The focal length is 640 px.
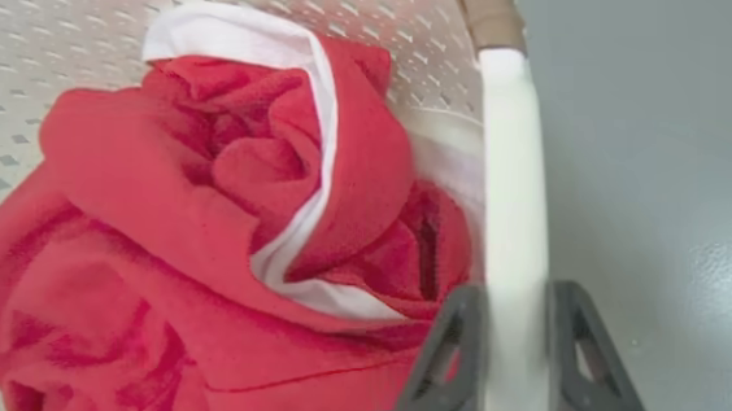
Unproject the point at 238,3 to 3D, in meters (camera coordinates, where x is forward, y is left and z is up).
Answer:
(0.206, 0.037, 0.060)

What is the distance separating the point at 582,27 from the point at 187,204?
6.29 inches

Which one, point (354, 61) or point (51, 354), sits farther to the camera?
point (51, 354)

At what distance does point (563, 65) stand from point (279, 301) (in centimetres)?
14.5

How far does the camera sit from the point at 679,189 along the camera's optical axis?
0.716 feet

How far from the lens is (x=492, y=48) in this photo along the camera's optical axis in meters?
0.110

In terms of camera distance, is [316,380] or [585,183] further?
[585,183]

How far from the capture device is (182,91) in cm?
21.3

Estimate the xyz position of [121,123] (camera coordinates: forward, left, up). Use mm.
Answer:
(191, 65, 22)

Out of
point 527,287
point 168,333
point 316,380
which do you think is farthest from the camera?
point 168,333

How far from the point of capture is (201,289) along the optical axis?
0.576ft

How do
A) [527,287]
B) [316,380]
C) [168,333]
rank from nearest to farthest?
[527,287], [316,380], [168,333]

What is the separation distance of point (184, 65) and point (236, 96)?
0.077 ft

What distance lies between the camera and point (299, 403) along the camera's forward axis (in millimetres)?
172

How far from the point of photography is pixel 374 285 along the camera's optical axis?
183mm

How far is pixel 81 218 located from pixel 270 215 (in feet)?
0.217

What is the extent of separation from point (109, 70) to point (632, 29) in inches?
7.64

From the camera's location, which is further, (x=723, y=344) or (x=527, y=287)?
(x=723, y=344)

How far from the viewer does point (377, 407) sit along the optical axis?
0.173 meters

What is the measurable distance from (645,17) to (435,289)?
134 mm

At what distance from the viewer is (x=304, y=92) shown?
0.635 ft

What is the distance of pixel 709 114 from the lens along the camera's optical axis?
0.217 metres

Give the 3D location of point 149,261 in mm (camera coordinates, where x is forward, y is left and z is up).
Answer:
(184, 57, -16)
